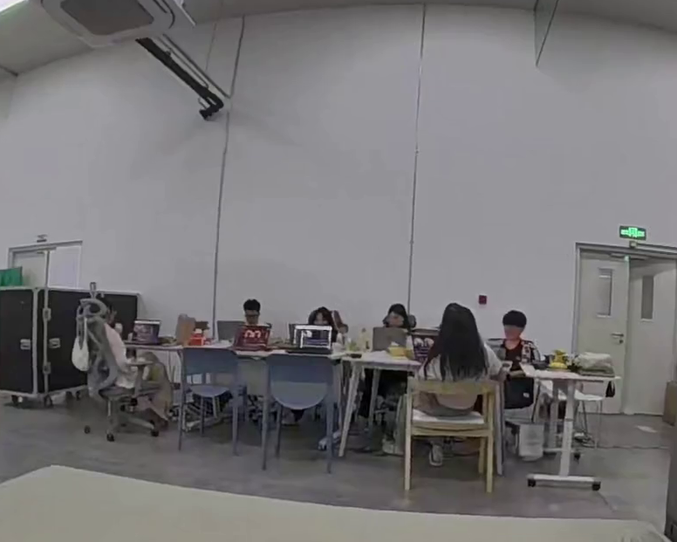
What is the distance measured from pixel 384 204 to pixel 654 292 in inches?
146.46

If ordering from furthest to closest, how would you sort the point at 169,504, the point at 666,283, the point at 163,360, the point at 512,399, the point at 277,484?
the point at 666,283, the point at 163,360, the point at 512,399, the point at 277,484, the point at 169,504

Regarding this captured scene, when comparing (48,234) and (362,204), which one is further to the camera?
(48,234)

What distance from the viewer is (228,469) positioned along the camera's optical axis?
318.7 cm

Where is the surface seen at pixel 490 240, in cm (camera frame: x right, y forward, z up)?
(186.6, 598.7, 41.4)

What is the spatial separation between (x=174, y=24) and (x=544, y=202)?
4.628 m

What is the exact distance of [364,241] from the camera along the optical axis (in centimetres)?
630.3

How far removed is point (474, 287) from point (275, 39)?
15.002ft

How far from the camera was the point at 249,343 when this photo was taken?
426.7cm

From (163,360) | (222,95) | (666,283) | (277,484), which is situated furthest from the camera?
(222,95)

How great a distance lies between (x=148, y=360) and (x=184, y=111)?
169.85 inches

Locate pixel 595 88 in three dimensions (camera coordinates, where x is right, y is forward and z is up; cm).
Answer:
(332.7, 591.9, 262.0)

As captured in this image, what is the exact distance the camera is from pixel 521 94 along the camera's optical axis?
20.063 ft

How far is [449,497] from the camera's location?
2695 millimetres

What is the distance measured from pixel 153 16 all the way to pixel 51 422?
3.681 meters

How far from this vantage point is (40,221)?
751.5 centimetres

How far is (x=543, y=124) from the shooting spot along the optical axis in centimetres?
601.5

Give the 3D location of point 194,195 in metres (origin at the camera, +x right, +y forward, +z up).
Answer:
(-2.020, 6.884, 1.092)

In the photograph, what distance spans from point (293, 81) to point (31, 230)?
4912mm

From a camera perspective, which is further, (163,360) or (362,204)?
(362,204)

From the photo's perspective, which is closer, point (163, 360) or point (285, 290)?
point (163, 360)

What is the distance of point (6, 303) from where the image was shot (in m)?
4.872

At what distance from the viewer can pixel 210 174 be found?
6.867m
